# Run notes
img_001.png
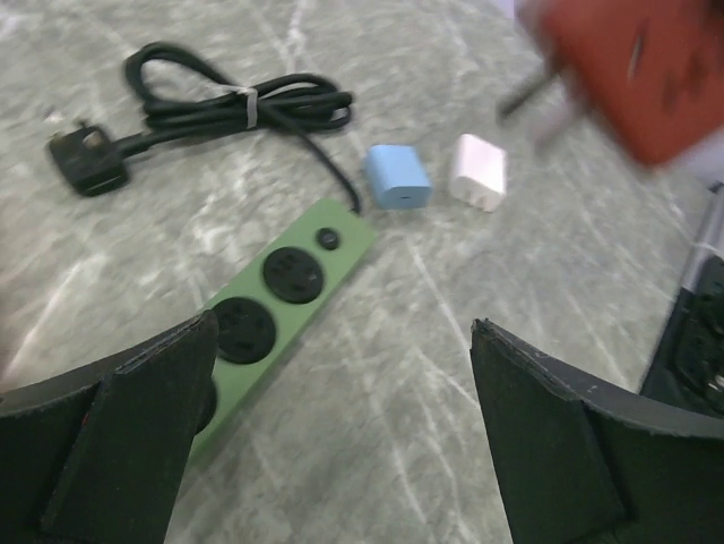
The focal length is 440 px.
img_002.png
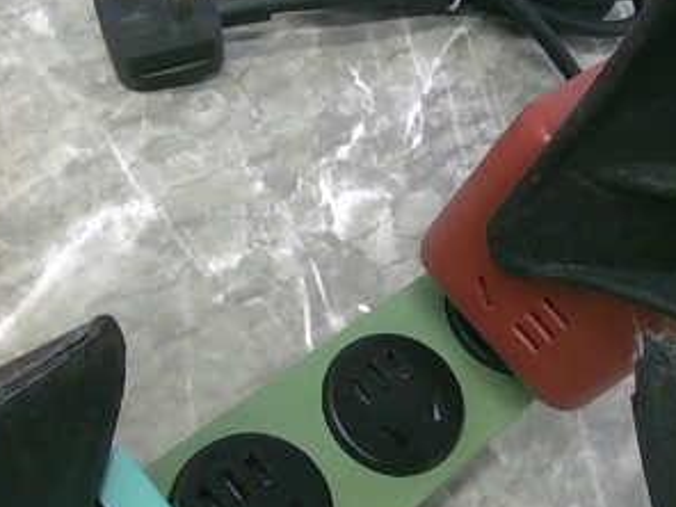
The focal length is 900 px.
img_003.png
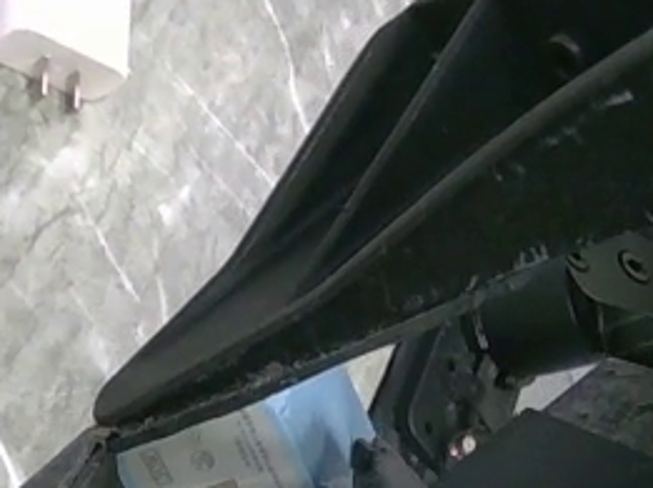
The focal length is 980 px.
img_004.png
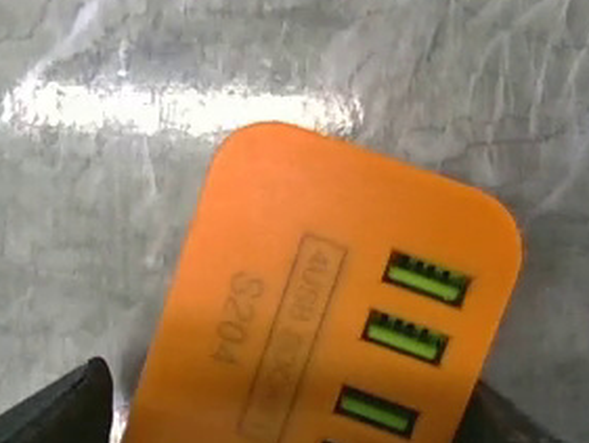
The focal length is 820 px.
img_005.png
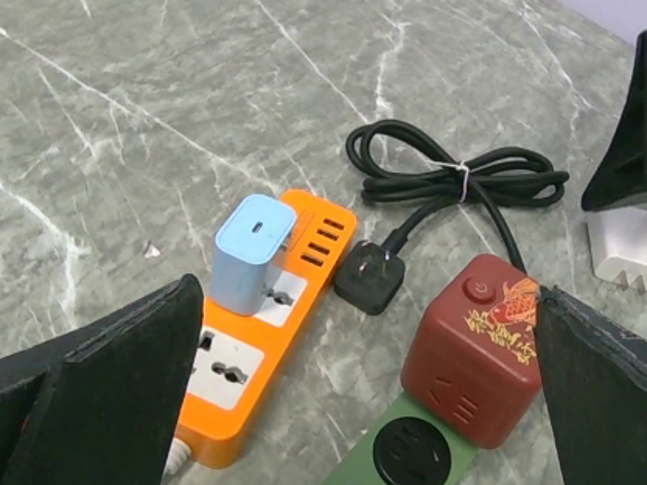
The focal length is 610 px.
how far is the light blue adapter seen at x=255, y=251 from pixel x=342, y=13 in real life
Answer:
approx. 38.4cm
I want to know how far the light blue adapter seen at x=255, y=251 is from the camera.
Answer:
approx. 28.2cm
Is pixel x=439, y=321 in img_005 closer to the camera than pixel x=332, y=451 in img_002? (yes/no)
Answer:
no
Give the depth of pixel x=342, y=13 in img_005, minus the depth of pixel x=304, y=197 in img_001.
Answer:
26.5cm
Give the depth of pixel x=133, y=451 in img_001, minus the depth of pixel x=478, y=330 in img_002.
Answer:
-11.7cm
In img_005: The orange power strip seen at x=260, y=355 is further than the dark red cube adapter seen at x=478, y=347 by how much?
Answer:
approx. 5.4cm
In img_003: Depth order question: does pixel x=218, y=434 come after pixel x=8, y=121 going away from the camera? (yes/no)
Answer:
no
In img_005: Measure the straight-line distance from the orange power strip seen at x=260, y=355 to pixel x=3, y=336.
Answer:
approx. 12.8cm
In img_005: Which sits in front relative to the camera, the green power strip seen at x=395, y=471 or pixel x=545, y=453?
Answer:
the green power strip seen at x=395, y=471
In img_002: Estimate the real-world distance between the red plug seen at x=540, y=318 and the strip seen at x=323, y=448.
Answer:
approx. 6.1cm
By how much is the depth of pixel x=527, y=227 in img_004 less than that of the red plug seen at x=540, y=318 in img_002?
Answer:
4.9cm
